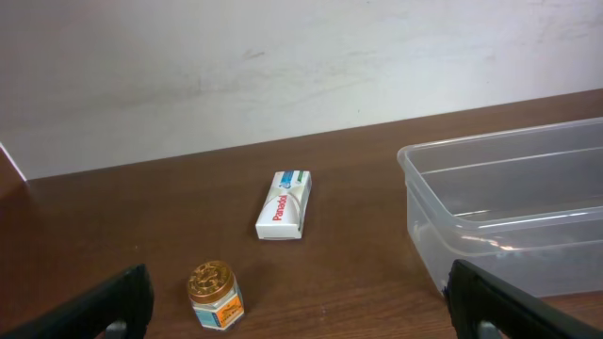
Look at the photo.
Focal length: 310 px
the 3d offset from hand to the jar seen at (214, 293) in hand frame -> Left by 7.1 centimetres, then down by 12.7 centimetres, then forward by 10.7 centimetres.
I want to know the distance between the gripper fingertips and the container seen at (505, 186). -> About 33.6 centimetres.
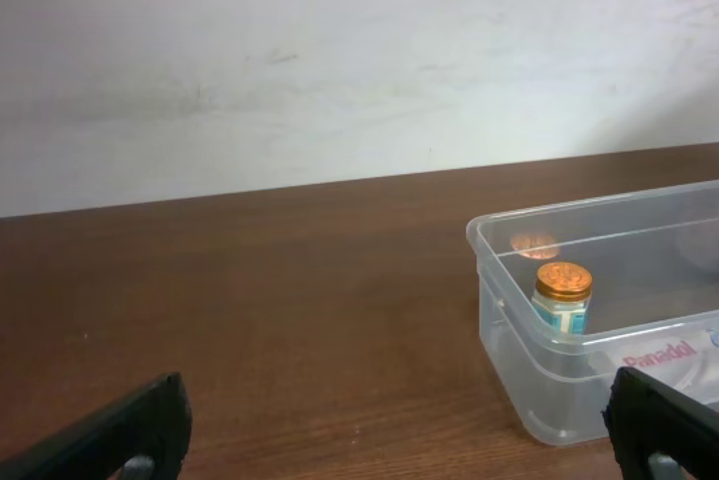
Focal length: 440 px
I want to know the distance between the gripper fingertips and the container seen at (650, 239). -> About 33.1 centimetres.
